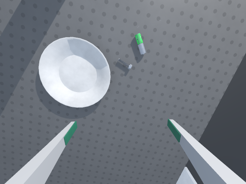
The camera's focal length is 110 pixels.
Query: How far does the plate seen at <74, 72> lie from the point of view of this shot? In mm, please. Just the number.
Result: 301
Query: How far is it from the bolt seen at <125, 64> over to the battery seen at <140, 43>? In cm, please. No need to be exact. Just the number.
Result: 6
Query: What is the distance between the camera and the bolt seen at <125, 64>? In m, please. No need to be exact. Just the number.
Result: 0.29
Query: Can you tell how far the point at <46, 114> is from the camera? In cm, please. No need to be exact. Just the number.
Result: 34
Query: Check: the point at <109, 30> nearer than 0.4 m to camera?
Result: Yes
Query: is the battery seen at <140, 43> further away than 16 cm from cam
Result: Yes
